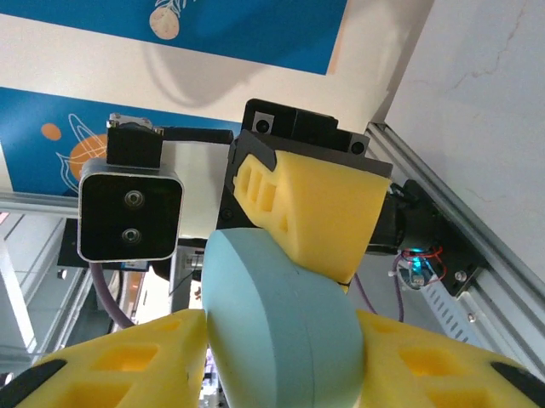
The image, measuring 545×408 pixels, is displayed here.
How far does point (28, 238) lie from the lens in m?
4.181

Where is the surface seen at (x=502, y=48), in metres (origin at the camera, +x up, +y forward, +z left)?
(0.190, 0.408, -0.288)

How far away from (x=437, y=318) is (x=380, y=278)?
15.9 cm

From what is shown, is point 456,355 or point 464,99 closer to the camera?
point 456,355

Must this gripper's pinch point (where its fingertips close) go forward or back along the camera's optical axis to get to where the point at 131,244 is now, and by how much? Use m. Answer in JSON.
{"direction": "forward", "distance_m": 0.054}

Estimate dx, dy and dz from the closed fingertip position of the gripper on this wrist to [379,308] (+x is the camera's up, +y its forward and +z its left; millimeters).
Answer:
(-162, 523, -202)

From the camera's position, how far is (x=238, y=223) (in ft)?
0.525

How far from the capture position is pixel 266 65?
2.073ft

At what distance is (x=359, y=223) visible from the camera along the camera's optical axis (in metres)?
0.089

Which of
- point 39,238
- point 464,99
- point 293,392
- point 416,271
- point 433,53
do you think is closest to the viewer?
point 293,392

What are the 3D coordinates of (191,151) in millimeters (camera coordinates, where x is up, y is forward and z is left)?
(25, 161, 38)

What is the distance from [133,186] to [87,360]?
87 millimetres

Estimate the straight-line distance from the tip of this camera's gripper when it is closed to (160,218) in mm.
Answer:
78

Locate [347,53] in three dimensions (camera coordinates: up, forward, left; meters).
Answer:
(0.287, 0.635, -0.148)

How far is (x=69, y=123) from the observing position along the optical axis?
0.651 meters

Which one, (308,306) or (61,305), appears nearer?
(308,306)

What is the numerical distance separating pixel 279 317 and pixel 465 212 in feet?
1.500

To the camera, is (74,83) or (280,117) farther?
(74,83)

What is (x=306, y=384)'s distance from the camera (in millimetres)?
65

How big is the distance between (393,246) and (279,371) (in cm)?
42.0

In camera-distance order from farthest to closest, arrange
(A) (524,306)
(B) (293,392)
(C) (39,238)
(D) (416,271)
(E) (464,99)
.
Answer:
1. (C) (39,238)
2. (D) (416,271)
3. (E) (464,99)
4. (A) (524,306)
5. (B) (293,392)

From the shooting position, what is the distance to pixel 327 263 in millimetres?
83

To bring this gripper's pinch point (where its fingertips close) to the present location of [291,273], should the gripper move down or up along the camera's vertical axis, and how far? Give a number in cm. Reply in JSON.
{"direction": "up", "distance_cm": 1.8}

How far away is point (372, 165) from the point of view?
0.118m

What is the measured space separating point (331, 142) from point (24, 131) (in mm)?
719

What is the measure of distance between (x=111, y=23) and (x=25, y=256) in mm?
4728

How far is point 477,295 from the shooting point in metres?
0.408
